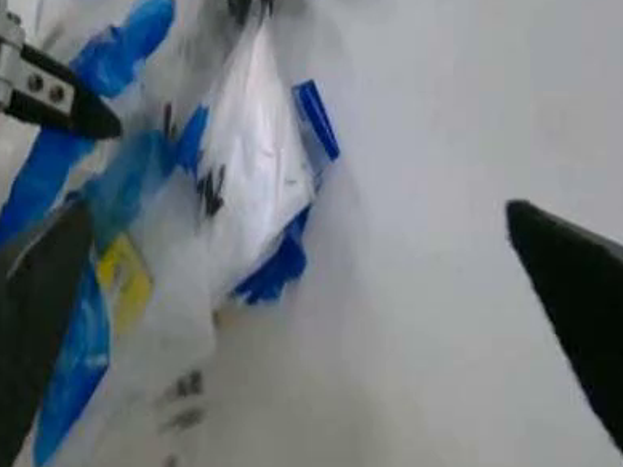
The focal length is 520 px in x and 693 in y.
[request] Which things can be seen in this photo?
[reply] Crumpled white and blue plastic packaging, a small yellow patch, dark gripper parts and a pale surface are in view.
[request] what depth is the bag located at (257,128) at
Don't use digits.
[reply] fifteen inches
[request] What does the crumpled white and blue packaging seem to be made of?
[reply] It seems to be made of thin plastic.
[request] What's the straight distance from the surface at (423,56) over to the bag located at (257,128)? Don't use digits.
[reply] six inches
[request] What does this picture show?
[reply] A blurry close-up shows crumpled white and blue plastic packaging with a bit of yellow against a plain pale surface, with dark gripper parts at the edges.
